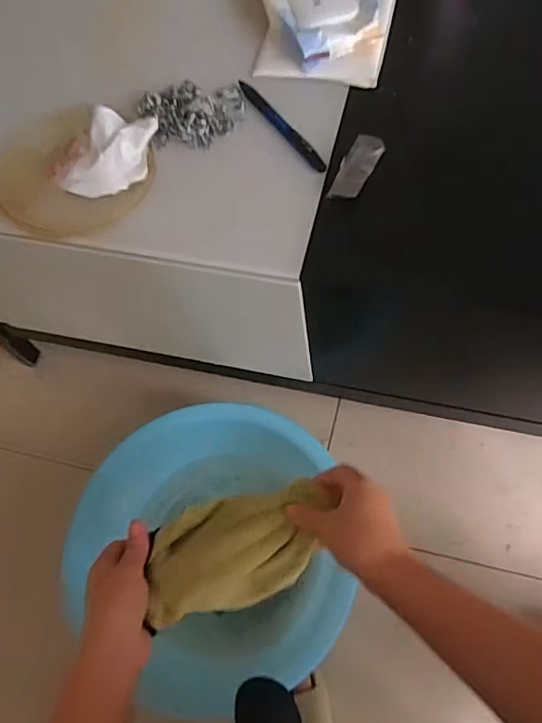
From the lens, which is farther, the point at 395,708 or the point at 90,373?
the point at 90,373

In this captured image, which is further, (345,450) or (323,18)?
(345,450)

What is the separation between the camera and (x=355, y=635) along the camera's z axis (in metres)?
0.746

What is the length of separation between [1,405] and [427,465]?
2.345ft

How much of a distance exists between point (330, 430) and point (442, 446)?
0.562 feet

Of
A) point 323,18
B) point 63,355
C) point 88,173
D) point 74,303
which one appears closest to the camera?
point 88,173

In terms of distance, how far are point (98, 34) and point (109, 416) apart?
1.839 ft

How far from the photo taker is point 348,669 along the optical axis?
0.734 m

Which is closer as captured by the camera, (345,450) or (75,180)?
(75,180)

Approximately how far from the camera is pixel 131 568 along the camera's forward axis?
44.4 centimetres

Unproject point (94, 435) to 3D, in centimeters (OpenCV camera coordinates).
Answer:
(-30.4, 12.9, 95.5)

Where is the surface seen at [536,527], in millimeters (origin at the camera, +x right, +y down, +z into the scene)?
(376, 235, 726)

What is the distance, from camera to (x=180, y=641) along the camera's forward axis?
33.64 inches

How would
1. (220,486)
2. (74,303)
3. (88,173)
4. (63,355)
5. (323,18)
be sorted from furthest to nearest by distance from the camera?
1. (63,355)
2. (220,486)
3. (74,303)
4. (323,18)
5. (88,173)

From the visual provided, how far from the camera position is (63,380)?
0.934 metres

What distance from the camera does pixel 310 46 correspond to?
0.510 metres

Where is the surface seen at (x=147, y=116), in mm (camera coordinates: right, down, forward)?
(-113, -227, 515)

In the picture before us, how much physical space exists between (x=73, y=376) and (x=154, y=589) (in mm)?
547

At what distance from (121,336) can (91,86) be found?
284 millimetres

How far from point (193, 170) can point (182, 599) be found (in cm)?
38.8

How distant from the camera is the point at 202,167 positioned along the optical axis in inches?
20.23

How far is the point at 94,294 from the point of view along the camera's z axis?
673 millimetres

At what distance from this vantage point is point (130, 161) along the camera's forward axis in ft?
1.625
